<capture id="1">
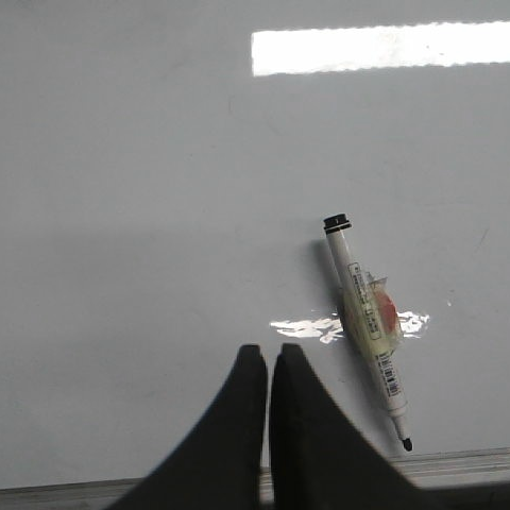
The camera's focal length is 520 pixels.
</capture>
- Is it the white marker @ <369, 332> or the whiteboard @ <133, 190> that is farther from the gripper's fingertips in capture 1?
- The whiteboard
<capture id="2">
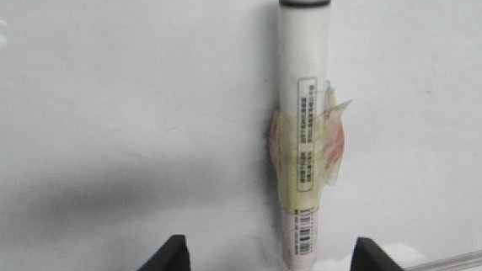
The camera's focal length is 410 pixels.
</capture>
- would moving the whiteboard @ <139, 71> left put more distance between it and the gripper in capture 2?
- Yep
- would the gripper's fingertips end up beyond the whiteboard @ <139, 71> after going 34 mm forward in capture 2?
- Nope
